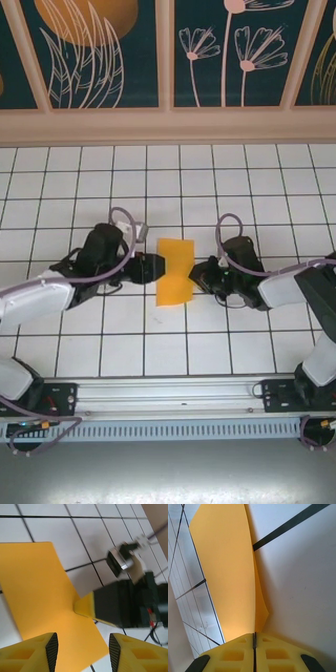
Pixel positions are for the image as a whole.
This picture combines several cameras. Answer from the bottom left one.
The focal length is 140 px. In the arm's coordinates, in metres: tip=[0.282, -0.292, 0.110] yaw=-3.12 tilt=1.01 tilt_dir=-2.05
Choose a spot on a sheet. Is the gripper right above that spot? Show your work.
Sheet: at (36, 591)
Going straight down, the gripper lands at: (33, 640)
Error right in the image ≈ -0.004 m
Error up in the image ≈ 0.063 m
Image right, in the arm's axes = (cos(yaw), sin(yaw)) = (cos(-3.12), sin(-3.12)) = (-1.000, -0.022)
Image up, in the arm's axes = (-sin(yaw), cos(yaw)) = (0.022, -1.000)
Move = error right × image right + error up × image up = -0.004 × (-1.000, -0.022) + 0.063 × (0.022, -1.000) = (0.005, -0.063) m
Target = tip + move = (0.282, -0.292) + (0.005, -0.063) = (0.287, -0.355) m
Distance to move = √(0.005² + (-0.063)²) = 0.063 m
Lined up (within 0.02 m)? 0.063 ≥ 0.02, so no
